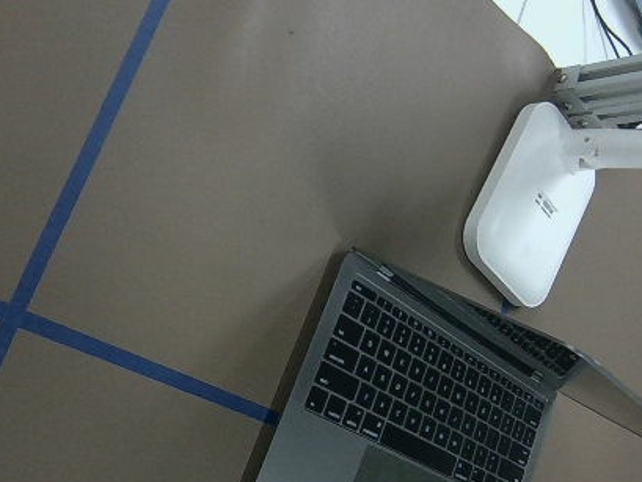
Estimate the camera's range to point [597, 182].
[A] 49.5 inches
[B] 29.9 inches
[B] 29.9 inches
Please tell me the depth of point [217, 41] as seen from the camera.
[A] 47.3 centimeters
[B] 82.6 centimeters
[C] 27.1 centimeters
[A] 47.3 centimeters
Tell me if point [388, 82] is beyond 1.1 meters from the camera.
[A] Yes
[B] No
[B] No
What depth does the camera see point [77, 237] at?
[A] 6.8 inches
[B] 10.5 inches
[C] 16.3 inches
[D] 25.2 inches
[C] 16.3 inches
